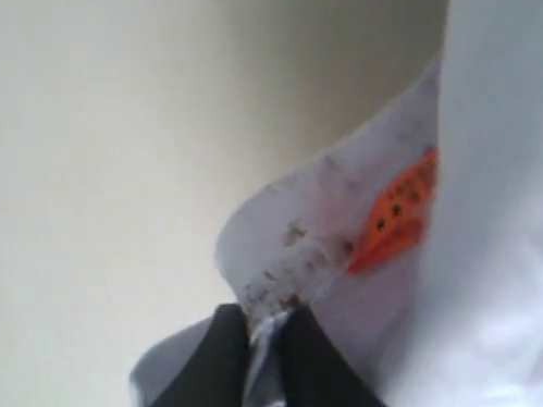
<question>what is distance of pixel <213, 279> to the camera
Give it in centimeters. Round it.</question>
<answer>The estimated depth of pixel <213, 279> from the camera is 23 cm.</answer>
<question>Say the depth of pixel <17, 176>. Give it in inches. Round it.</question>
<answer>The distance between the lens and pixel <17, 176> is 8 in.</answer>
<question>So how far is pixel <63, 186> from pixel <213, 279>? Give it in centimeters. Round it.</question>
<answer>The estimated distance from pixel <213, 279> to pixel <63, 186> is 7 cm.</answer>
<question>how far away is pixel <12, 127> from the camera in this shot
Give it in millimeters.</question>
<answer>The camera sees pixel <12, 127> at a depth of 209 mm.</answer>
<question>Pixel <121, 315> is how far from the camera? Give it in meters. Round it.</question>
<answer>The distance between the lens and pixel <121, 315> is 0.23 m.</answer>
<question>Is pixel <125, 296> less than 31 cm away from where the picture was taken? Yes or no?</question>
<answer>yes</answer>
